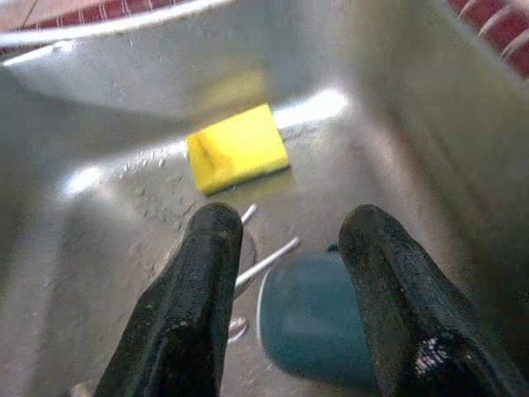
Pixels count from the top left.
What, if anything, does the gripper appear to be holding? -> It does not appear to be gripping anything, though a teal item is right by one finger.
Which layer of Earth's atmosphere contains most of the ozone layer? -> The stratosphere contains most of the ozone layer.
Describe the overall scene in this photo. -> The camera looks down into a wet metal sink with reddish tiles around its edge. A yellow sponge, a dark teal cup-like item and some shiny utensils lie in the basin. Two dark gripper fingers reach in from the bottom of the view.
Before the grasp: does the yellow sponge located at (237, 149) fit within a 0.043 m grip aperture? Write 1 for yes and 0 for no. -> 0
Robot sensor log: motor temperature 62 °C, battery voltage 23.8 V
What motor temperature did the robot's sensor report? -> 62 °C
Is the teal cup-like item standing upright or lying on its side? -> It appears to be lying on its side.
